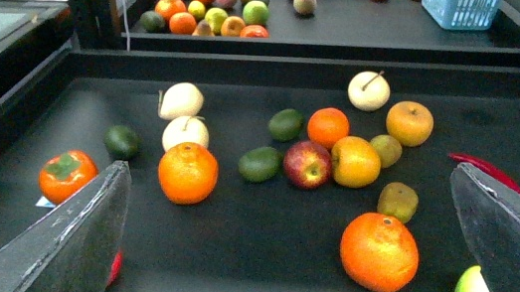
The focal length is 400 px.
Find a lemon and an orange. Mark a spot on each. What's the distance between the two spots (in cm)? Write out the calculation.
Lemon: at (197, 8), depth ≈ 130.7 cm
Orange: at (380, 251), depth ≈ 47.1 cm
Offset in the image plane ≈ 57.5 cm
Depth offset = 130.7 − 47.1 = 83.6 cm
Total distance = √(offset in the image plane² + depth offset²) = √(57.5² + 83.6²) = 101.5 cm
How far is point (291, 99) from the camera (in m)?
0.891
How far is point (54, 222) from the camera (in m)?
0.075
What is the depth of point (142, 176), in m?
0.687
